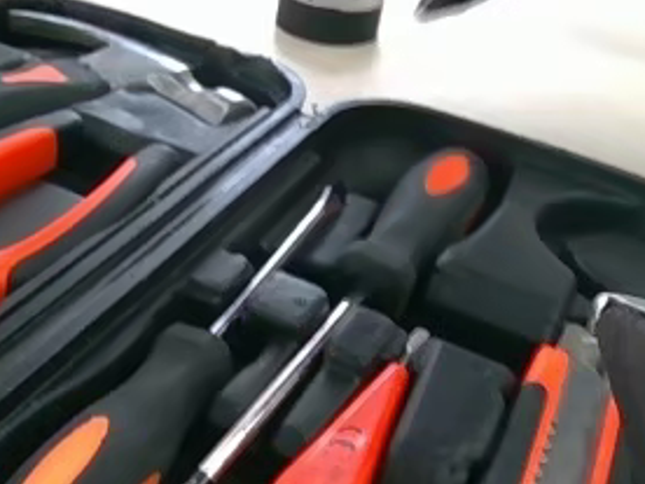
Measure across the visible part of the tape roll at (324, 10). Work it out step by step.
Real span ≈ 4.3 cm
Edge pixels: (279, 5), (379, 18)
Apparent span = √((379 − 279)² + (18 − 5)²) = 101 px
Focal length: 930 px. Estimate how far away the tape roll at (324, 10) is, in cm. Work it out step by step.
Distance from the camera = focal length × real span ÷ apparent span = 930 × 4.3 ÷ 101 = 39.6 cm
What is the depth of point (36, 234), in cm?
23.2
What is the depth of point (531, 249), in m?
0.253
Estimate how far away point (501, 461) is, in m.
0.192
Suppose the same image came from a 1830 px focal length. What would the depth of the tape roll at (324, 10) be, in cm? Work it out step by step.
Distance from the camera = focal length × real span ÷ apparent span = 1830 × 4.3 ÷ 101 = 77.9 cm
